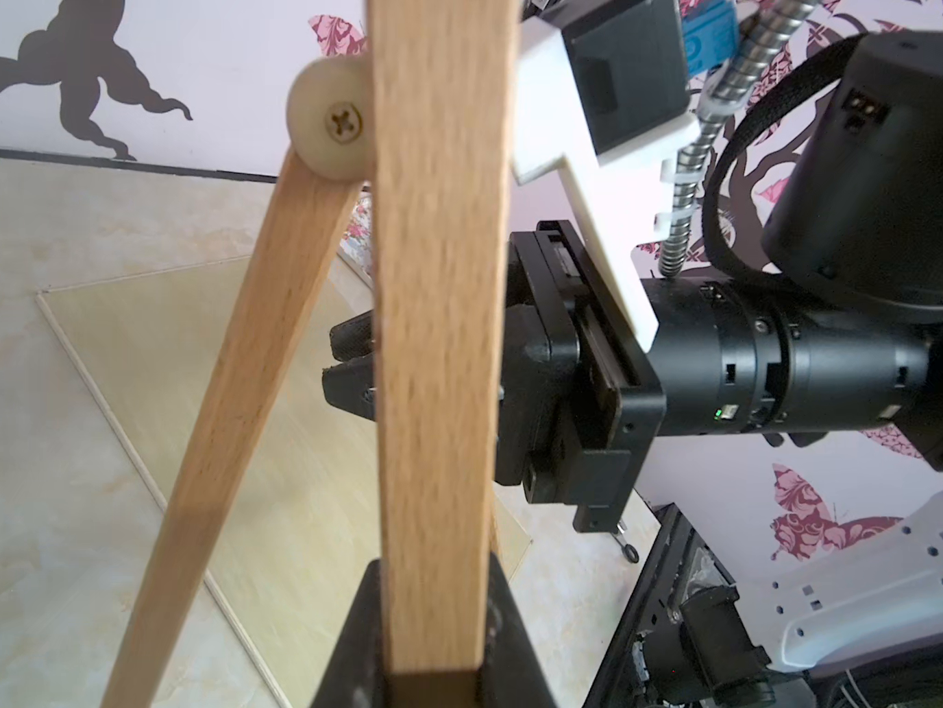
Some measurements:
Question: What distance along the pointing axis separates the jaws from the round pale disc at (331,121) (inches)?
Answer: 1.0 in.

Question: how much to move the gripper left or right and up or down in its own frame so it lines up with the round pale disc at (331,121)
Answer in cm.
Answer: Left 1.6 cm and up 8.2 cm.

